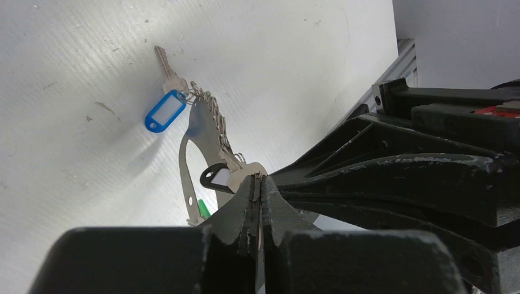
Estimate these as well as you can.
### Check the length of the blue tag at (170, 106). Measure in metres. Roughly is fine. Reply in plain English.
Physically, the blue tag at (170, 106) is about 0.05m in length.

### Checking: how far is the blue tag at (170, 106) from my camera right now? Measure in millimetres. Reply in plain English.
From the viewpoint of this photo, the blue tag at (170, 106) is 273mm away.

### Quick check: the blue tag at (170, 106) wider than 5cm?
No.

